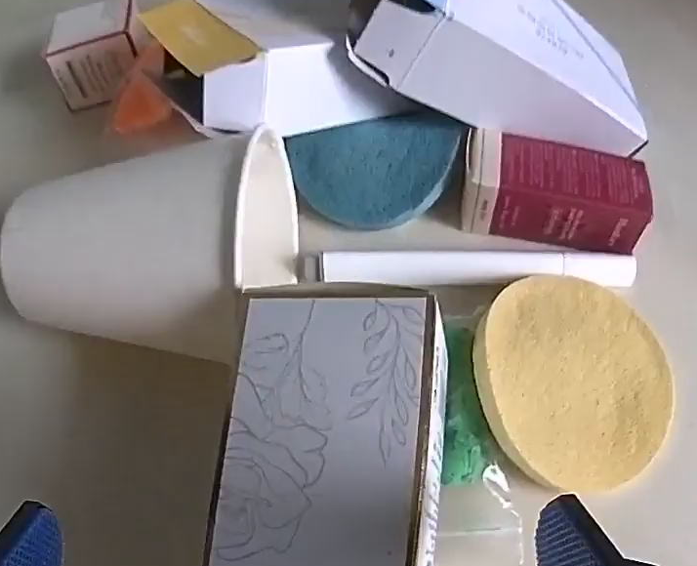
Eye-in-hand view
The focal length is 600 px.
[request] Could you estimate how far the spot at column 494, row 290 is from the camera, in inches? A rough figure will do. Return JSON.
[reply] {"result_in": 8}
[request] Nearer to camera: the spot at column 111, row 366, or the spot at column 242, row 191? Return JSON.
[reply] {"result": "spot at column 242, row 191"}
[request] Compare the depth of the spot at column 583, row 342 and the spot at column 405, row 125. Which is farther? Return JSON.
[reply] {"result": "spot at column 405, row 125"}
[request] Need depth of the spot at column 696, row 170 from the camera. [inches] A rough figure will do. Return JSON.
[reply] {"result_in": 9}
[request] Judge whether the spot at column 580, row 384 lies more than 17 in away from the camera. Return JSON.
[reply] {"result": false}
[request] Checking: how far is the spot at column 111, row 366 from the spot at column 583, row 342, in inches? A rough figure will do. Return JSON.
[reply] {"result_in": 6}
